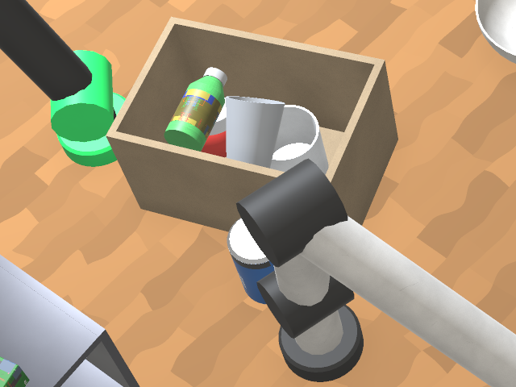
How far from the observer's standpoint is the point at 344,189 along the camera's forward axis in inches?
63.67

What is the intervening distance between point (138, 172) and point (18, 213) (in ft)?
0.73

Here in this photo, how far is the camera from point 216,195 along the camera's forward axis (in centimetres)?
168.0

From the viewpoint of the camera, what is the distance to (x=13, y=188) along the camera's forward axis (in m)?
1.86

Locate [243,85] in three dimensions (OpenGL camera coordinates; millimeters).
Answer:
(-20, 146, -1807)

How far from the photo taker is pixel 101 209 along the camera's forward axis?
1.81 metres

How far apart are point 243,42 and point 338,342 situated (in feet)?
1.35

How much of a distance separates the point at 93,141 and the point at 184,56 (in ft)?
0.58

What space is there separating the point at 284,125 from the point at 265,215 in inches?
19.48

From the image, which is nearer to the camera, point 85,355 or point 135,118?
point 85,355

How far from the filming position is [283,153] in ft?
5.90

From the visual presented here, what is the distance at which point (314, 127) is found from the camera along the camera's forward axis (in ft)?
5.71

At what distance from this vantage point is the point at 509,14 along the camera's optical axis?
1.85m

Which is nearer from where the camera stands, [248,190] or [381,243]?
[381,243]

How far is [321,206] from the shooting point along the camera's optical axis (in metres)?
1.30

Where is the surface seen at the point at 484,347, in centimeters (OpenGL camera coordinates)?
(23.1, -15.6, -135.1)

